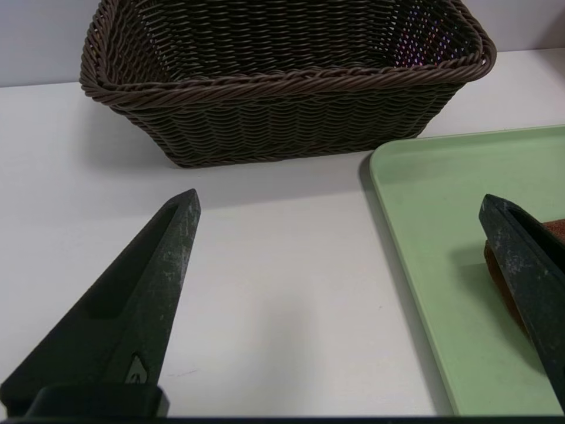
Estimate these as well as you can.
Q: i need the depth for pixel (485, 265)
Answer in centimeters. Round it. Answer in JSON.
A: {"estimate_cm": 26}
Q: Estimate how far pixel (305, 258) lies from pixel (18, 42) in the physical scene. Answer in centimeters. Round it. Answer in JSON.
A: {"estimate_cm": 38}
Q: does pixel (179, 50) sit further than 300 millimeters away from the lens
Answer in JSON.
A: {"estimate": true}
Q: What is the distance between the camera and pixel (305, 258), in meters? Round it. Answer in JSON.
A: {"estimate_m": 0.28}
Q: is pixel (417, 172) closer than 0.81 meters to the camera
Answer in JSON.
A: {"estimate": true}
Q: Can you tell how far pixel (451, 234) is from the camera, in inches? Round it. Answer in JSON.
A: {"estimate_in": 11}
